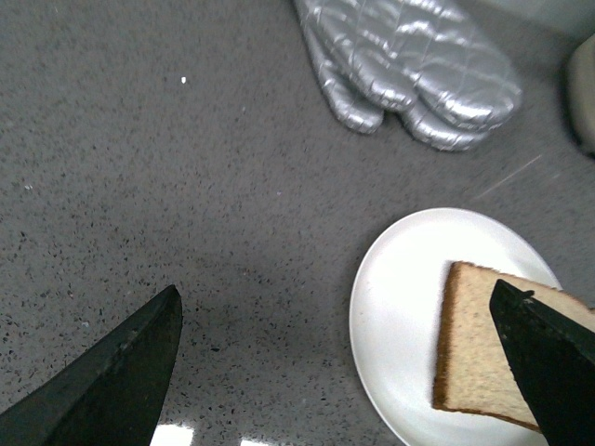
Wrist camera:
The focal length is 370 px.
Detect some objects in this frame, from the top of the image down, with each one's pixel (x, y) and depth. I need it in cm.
- silver oven mitt: [427, 62]; 32.7 cm
- white plate: [396, 302]; 27.8 cm
- bread slice: [474, 374]; 25.8 cm

